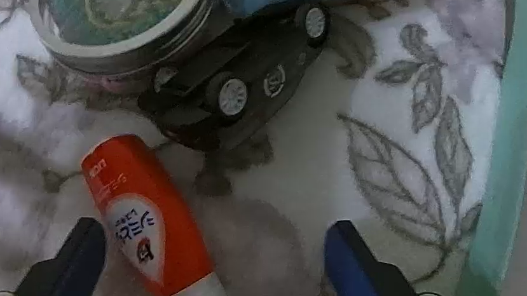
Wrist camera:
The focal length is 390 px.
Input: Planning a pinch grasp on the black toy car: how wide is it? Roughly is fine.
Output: 3 cm.
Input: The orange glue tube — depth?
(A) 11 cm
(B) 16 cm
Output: (A) 11 cm
